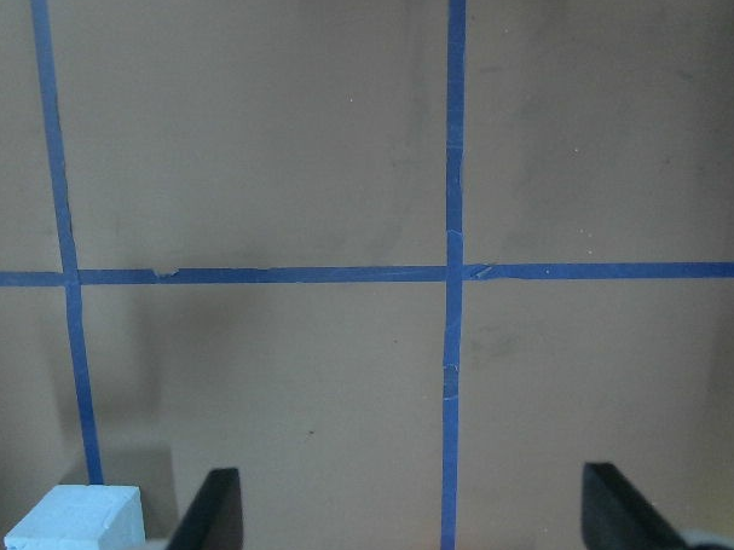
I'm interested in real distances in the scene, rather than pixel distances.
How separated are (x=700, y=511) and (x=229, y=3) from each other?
0.445 metres

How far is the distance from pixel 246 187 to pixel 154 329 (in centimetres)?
11.2

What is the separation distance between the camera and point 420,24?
31.8 cm

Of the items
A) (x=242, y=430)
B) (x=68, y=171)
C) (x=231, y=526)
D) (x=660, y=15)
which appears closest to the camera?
(x=231, y=526)

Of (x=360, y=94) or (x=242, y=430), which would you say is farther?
(x=242, y=430)

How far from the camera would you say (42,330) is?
0.370 m

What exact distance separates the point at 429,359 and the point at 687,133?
0.671ft

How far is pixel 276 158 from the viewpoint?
0.339 metres

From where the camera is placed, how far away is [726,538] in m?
0.381

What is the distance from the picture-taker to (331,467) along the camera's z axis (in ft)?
1.255

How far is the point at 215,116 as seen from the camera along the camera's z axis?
0.335m

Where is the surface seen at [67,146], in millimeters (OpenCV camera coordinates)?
(-184, -78, 342)

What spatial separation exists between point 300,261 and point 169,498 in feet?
0.645

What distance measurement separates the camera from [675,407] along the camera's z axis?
36.1cm

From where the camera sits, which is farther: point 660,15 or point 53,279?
point 53,279

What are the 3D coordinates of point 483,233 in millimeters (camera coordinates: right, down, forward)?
(71, -25, 343)

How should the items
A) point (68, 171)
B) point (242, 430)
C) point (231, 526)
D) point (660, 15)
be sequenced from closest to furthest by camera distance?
point (231, 526) → point (660, 15) → point (68, 171) → point (242, 430)

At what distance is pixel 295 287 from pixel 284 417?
3.58 inches

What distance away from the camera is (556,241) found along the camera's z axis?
0.341 meters

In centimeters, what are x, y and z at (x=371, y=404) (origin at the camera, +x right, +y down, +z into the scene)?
(0.3, 8.6, 37.1)

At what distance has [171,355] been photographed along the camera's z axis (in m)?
0.370

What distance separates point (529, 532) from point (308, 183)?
0.922 ft

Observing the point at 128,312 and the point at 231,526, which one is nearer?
the point at 231,526
